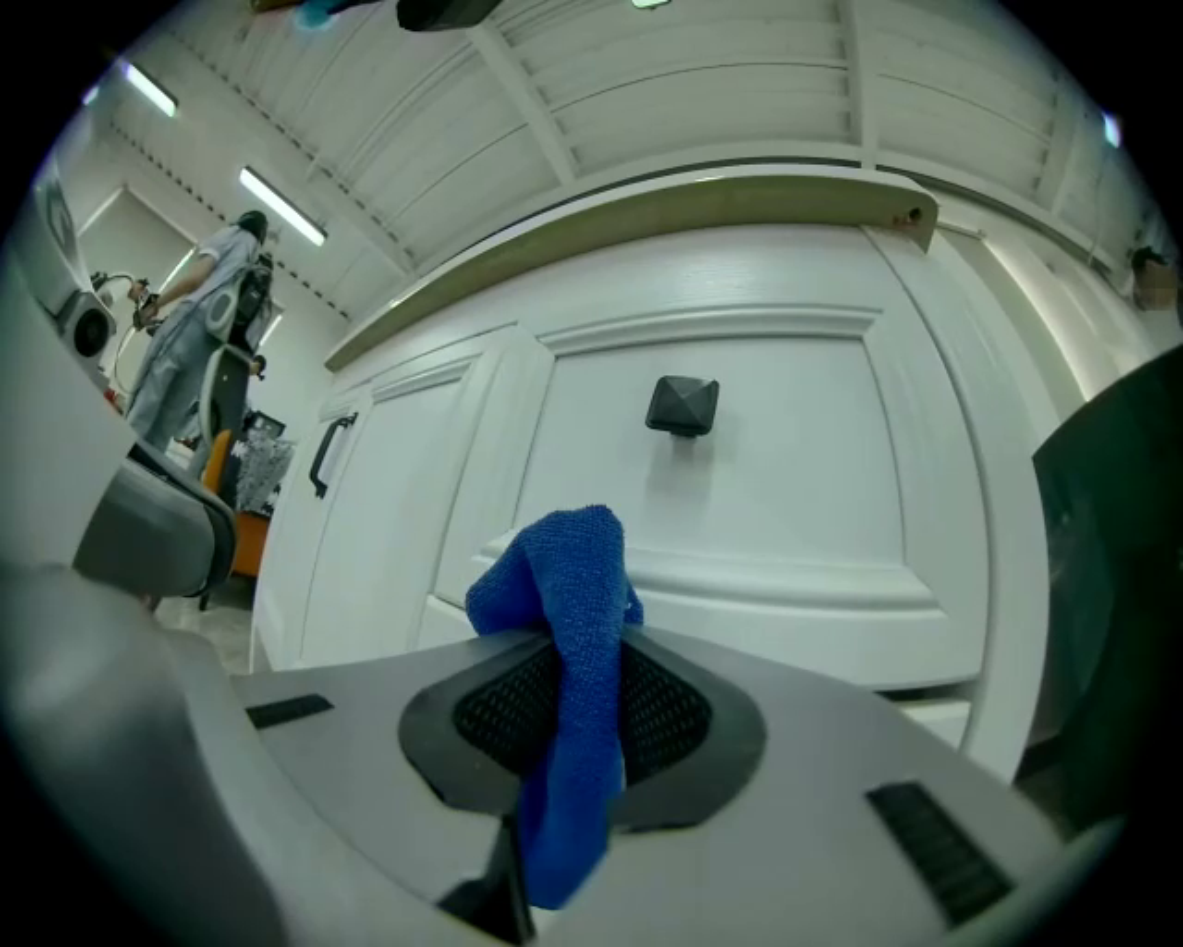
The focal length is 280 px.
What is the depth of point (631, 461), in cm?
14.0
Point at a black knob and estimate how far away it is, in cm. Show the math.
Pixel: (681, 402)
Opposite edges: (651, 402), (715, 411)
Span in pixels = √((715 - 651)² + (411 - 402)²) = 65 px
Physical span ≈ 2.9 cm
Distance = focal length · physical span / span in pixels = 280 · 2.9 / 65 = 12.5 cm
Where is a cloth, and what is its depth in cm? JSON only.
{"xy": [566, 714], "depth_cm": 7.7}
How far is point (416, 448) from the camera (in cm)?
22.3
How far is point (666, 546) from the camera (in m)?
0.119
